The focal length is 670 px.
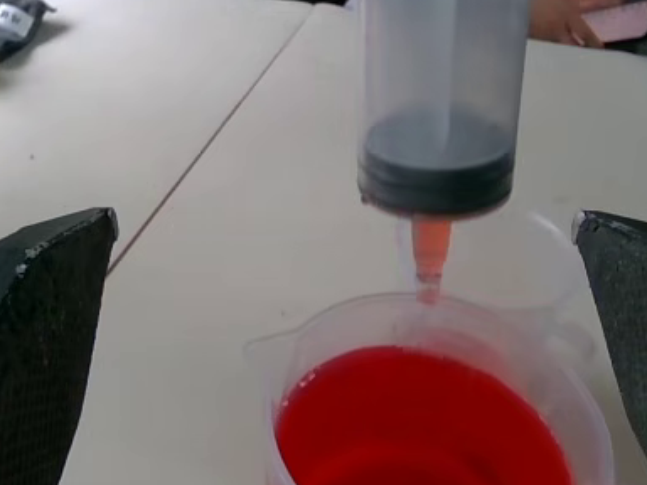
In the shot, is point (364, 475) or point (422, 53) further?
point (364, 475)

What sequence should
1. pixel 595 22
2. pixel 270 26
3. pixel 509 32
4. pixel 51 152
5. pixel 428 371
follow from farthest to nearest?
1. pixel 595 22
2. pixel 270 26
3. pixel 51 152
4. pixel 428 371
5. pixel 509 32

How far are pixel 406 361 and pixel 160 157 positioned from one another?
0.907 feet

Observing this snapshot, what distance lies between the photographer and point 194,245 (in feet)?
1.231

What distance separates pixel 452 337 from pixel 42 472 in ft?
0.520

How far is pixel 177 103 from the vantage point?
50.1 cm

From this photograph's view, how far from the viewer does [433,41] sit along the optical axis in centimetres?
12.7

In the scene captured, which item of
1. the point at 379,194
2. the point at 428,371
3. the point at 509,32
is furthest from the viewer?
the point at 428,371

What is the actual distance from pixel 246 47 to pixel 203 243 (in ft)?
0.930

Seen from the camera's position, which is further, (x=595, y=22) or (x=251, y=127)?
(x=595, y=22)

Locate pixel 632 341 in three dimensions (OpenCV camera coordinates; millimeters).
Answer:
(40, 13, 89)

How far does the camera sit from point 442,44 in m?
0.127

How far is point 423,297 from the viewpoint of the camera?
210 mm

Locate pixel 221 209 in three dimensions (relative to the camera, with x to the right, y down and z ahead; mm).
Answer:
(-62, -20, 403)

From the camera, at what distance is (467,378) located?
21.7 centimetres

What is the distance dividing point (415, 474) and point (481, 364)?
49mm

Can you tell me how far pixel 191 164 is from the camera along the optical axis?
0.439 m

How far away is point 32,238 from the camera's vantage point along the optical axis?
0.080 m

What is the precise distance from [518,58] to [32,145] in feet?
1.272

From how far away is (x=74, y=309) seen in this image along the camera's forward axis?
8.3cm

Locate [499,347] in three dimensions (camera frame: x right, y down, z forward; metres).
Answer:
(0.054, 0.032, 0.210)

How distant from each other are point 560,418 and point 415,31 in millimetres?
129

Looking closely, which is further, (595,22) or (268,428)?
(595,22)
